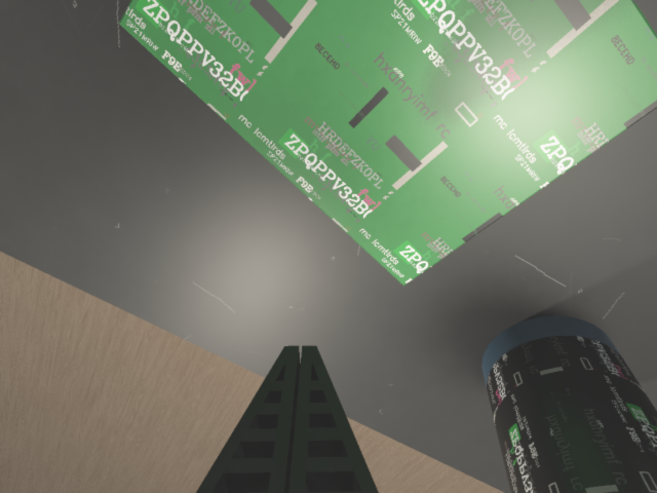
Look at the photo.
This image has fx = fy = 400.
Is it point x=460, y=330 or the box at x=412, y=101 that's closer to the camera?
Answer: the box at x=412, y=101
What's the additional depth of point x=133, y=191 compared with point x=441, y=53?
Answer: 7.3cm
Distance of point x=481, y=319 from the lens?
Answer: 22.0cm
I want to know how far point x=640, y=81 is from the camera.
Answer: 13.4cm
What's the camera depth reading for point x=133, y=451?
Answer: 187.9cm
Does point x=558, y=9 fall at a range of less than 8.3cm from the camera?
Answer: no
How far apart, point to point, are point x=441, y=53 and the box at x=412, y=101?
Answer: 1.8cm
